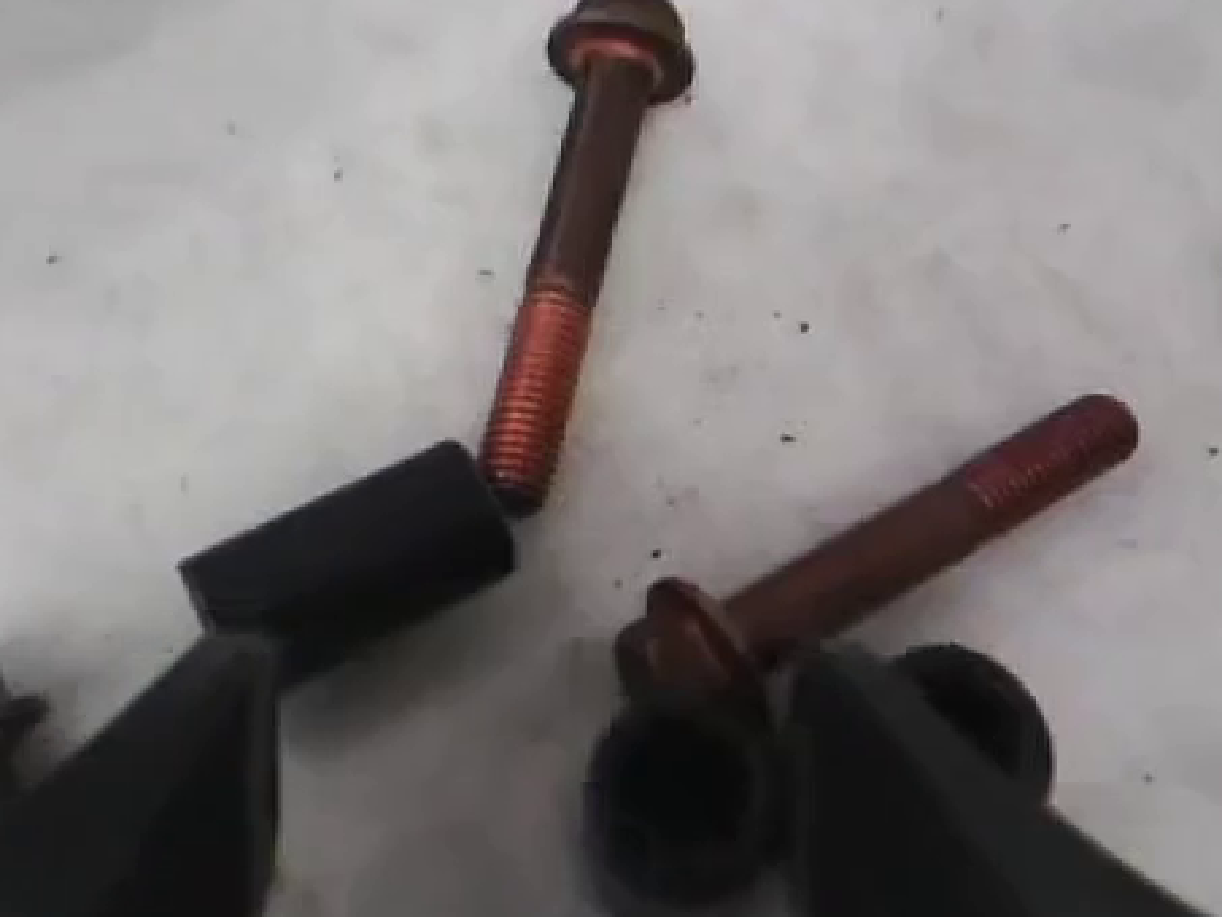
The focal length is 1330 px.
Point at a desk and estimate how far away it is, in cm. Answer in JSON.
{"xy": [1061, 87], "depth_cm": 20.1}
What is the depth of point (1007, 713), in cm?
13.7
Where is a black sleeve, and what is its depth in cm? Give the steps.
Pixel: (349, 559)
Edge pixels: (318, 500), (386, 635)
Span in pixels = √((386 − 318)² + (635 − 500)²) = 151 px
Actual span ≈ 1.7 cm
Depth = focal length × actual span ÷ span in pixels = 1330 × 1.7 ÷ 151 = 15.0 cm
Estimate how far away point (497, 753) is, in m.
0.152
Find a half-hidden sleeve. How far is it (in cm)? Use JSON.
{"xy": [996, 705], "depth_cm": 13.7}
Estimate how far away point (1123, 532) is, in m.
0.171
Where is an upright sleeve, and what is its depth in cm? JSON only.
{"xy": [673, 807], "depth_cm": 13.5}
